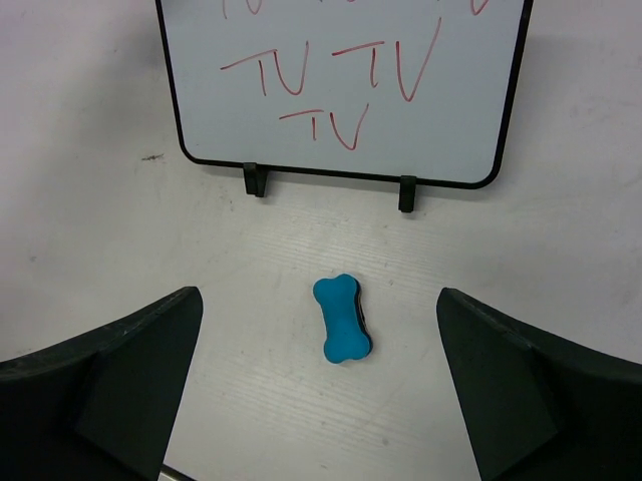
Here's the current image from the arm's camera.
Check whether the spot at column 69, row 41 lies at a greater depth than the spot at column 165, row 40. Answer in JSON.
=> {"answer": true}
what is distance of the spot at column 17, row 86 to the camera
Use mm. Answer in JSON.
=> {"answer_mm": 531}
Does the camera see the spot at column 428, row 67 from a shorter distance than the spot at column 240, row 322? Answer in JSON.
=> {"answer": true}
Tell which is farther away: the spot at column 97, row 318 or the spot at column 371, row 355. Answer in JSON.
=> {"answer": "spot at column 97, row 318"}
